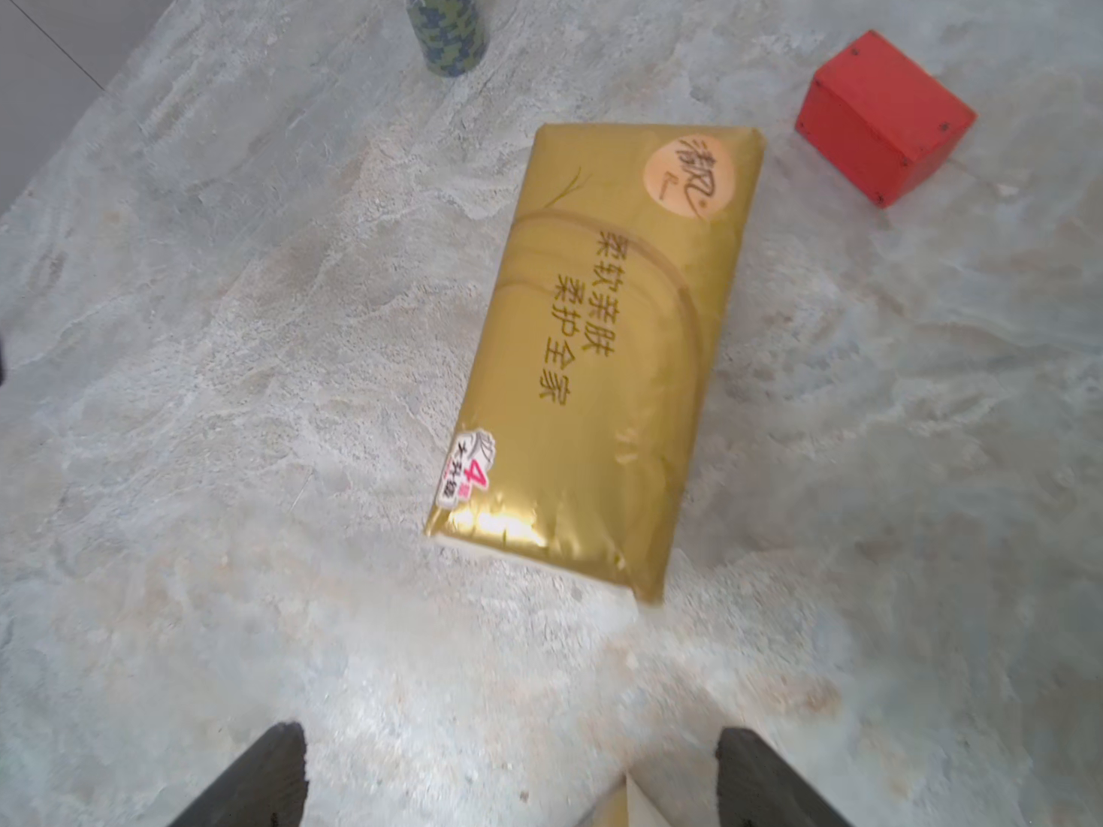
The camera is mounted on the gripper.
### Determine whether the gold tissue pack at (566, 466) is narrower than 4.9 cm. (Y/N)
N

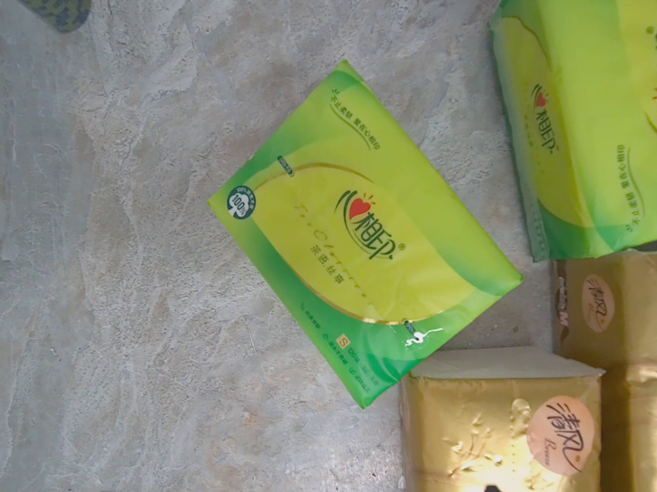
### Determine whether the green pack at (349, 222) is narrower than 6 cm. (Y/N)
N

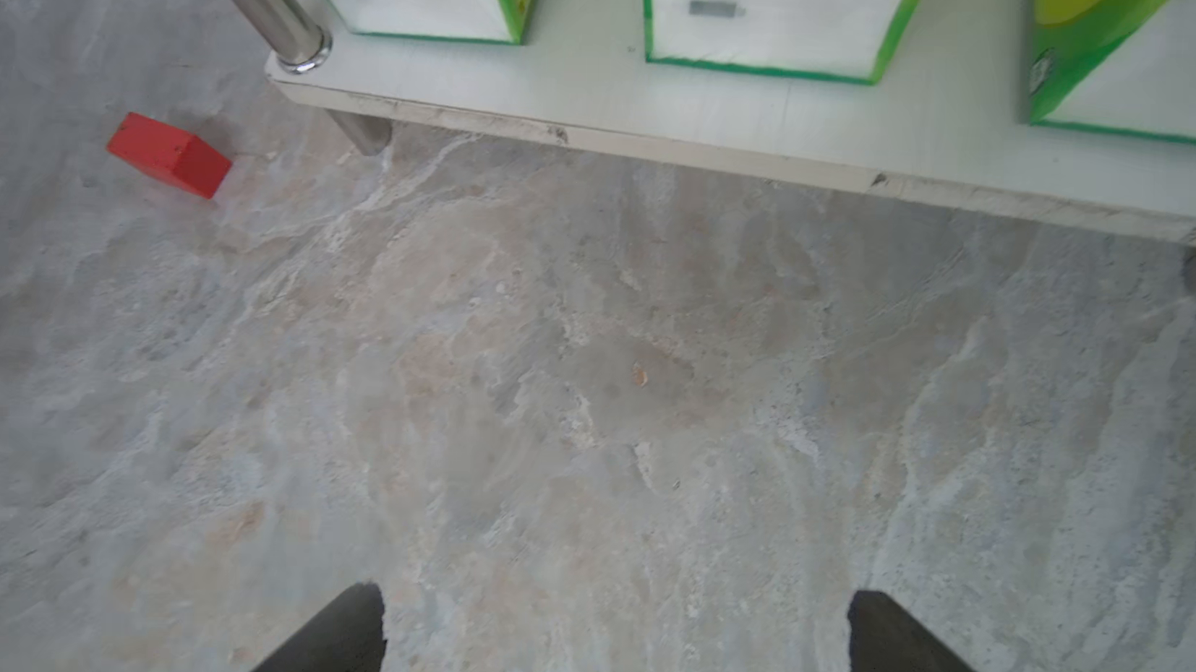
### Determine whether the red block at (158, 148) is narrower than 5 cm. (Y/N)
Y

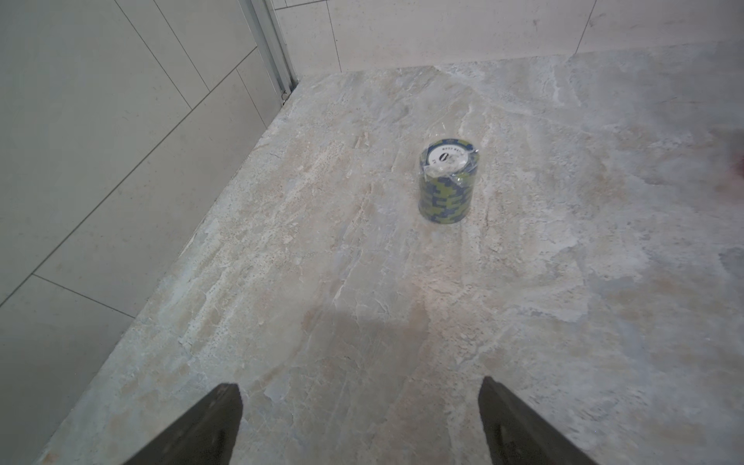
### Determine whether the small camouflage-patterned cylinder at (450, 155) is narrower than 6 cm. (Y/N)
Y

